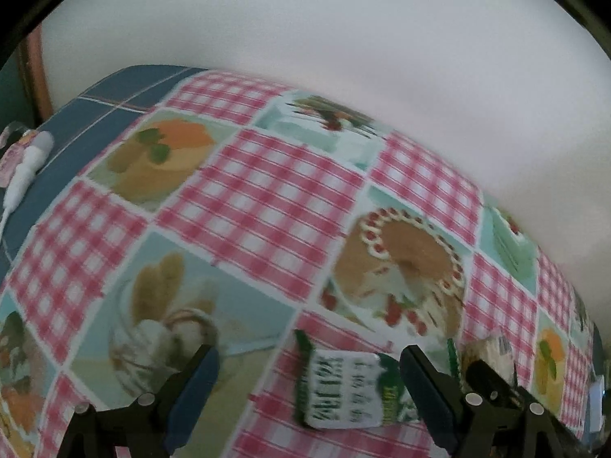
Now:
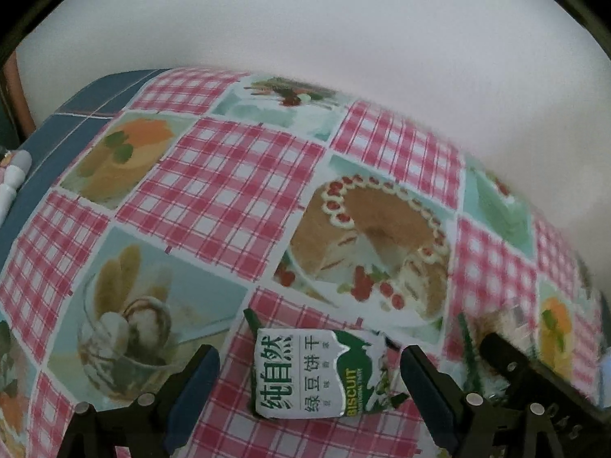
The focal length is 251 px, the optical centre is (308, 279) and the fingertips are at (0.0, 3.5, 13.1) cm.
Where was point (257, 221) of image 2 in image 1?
[301, 244]
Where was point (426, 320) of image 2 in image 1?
[442, 345]
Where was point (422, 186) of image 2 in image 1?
[446, 222]
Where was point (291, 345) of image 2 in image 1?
[342, 365]
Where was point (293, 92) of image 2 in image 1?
[334, 115]
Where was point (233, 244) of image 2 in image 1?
[278, 264]
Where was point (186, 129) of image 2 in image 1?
[227, 138]
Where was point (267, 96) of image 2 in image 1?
[309, 116]
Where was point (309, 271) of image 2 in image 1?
[350, 297]
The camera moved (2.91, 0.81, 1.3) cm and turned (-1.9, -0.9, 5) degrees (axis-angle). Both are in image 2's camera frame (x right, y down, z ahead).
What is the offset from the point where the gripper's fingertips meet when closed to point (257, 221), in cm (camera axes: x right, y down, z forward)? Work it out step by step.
In image 1: (301, 244)
Lens distortion: small
With the camera's turn undone = (301, 244) rotated by (1.9, 0.9, -5) degrees = (302, 236)
Shift in x = 302 - 257 = 45 px
Pixels from centre = 302 - 308 = -6 px
Depth = (focal length * move right - pixels from centre * move ahead) / shift = (251 * 2.91 - (-6) * 1.3) / 45 = (730.41 - (-7.8)) / 45 = 738.21 / 45 = 16.4 cm
Right of the camera: about -3.5 cm
Down from the camera: about -3.9 cm
Offset = (right, down, depth) - fingertips = (-3.5, -3.9, 16.4) - (0.0, 3.5, 13.1) = (-3.5, -7.4, 3.3) cm
Would closing now pinch that exact spot? no
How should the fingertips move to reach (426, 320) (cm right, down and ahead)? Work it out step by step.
In image 1: (442, 345)
Lens distortion: too large to triangulate
Depth by eye: about 14.7 cm
Right of the camera: about 7.5 cm
Down from the camera: about 2.6 cm
Offset = (right, down, depth) - fingertips = (7.5, 2.6, 14.7) - (0.0, 3.5, 13.1) = (7.5, -0.9, 1.6) cm
Would closing now pinch that exact spot? no
